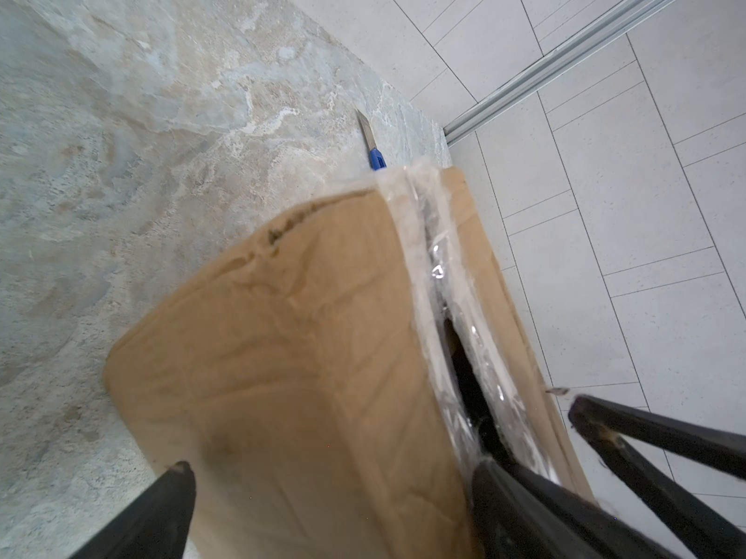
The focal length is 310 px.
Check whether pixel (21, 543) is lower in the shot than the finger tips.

Yes.

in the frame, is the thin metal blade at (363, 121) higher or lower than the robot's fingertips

Higher.

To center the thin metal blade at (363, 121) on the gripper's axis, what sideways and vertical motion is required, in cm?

Right by 4.9 cm and up by 9.9 cm.

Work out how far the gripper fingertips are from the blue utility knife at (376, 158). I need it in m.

0.394 m.

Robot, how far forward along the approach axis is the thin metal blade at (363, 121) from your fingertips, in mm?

421 mm.

